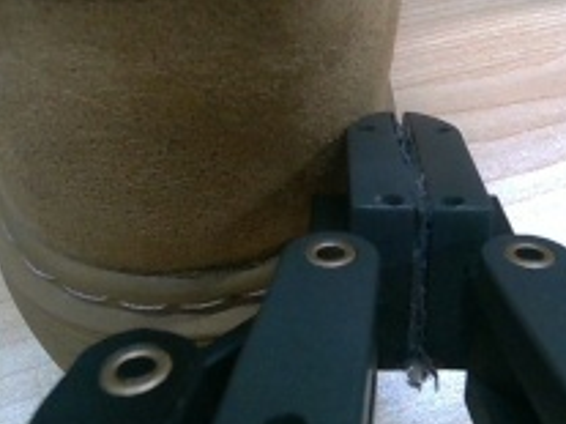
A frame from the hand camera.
Need the closer of pixel (425, 15) and pixel (25, 274) to the camera.
Answer: pixel (25, 274)
Give the depth of pixel (403, 408) relative to the camera.
Answer: about 13.8 cm
Pixel (531, 105) and pixel (496, 365): which one is nearer to the camera?
Answer: pixel (496, 365)
Estimate how far from the lens pixel (548, 351) is.
Answer: about 5.8 cm
